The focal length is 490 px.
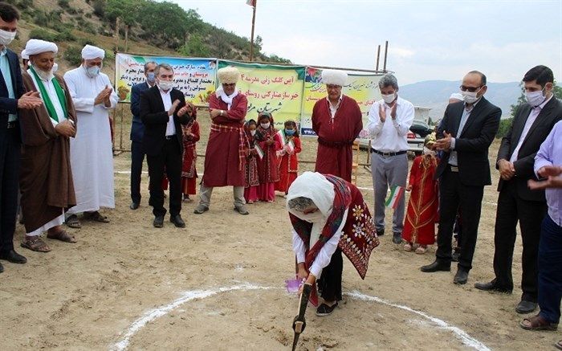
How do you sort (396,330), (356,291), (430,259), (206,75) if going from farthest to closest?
(206,75) > (430,259) > (356,291) > (396,330)

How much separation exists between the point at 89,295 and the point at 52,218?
144 cm

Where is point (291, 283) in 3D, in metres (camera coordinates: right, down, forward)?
(0.08, 0.83, 3.75)

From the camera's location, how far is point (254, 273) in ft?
16.2

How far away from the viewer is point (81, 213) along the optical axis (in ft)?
21.5

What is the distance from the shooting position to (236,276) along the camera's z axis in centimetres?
481

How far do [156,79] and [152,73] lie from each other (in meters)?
1.08

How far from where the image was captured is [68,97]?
539 cm

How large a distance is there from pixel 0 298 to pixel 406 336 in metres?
3.22

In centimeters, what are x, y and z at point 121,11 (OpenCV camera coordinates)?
(-1592, -1636, 4906)

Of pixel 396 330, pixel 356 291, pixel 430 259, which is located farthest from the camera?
pixel 430 259

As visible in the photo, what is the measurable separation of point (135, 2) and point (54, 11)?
13.1 meters

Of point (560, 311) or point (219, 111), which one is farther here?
point (219, 111)

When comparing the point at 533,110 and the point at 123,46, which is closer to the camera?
the point at 533,110

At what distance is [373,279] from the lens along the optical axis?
16.4ft

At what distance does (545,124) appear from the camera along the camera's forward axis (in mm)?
4188

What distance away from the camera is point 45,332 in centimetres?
348

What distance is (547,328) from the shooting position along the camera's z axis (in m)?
3.99

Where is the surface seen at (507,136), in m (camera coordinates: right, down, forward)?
(2.16, -0.38, 4.70)

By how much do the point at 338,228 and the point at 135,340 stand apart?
1659mm

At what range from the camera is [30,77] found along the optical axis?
196 inches

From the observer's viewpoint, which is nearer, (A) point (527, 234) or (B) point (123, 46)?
(A) point (527, 234)

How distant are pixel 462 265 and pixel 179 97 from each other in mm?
3819
